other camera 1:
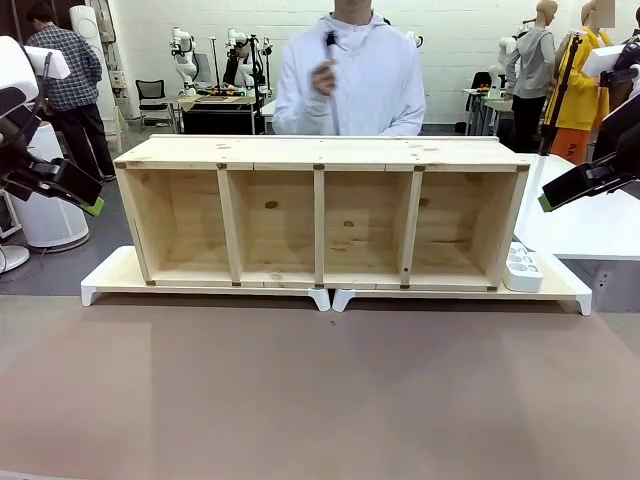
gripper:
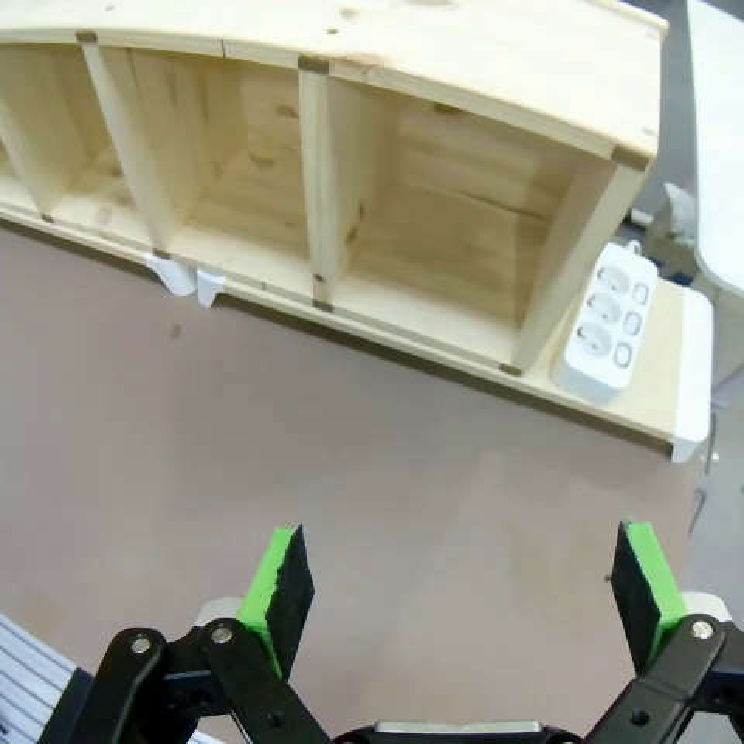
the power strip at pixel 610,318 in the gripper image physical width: 0.068 m
